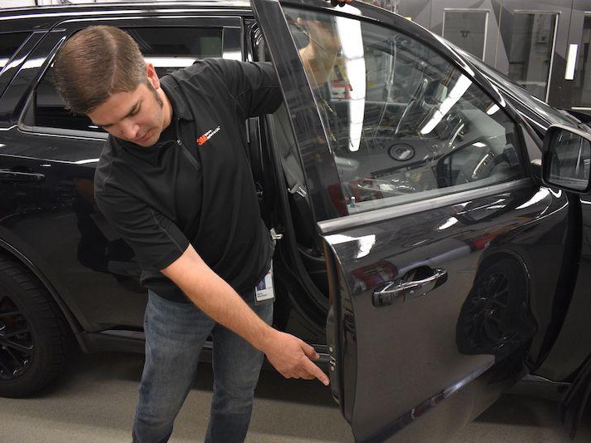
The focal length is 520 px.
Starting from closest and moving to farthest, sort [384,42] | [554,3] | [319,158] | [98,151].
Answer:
[319,158]
[384,42]
[98,151]
[554,3]

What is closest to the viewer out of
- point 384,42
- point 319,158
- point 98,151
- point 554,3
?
point 319,158

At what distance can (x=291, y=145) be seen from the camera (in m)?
1.65

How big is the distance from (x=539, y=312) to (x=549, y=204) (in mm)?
310

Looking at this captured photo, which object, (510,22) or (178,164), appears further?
(510,22)

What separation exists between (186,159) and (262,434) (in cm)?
120

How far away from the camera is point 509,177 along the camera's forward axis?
1.49 m

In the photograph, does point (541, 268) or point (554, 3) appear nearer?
point (541, 268)

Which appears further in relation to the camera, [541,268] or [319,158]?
[541,268]

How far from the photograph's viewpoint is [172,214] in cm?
119

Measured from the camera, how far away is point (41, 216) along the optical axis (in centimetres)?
177

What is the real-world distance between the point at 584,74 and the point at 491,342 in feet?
21.3

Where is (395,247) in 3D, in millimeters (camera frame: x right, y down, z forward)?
(219, 56, 1146)

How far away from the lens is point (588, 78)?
21.9 ft

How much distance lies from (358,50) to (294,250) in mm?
678

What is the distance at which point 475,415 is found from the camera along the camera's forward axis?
1.48 metres

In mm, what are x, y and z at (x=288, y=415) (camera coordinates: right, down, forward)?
(-26, 747, 2008)

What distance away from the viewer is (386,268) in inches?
43.9

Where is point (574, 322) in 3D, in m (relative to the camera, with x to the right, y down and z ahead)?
(0.82, 0.29, 1.52)

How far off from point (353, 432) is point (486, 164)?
2.74 ft

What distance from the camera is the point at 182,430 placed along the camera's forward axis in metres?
1.96

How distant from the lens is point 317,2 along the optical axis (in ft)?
4.07

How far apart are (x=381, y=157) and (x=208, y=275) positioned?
535 mm
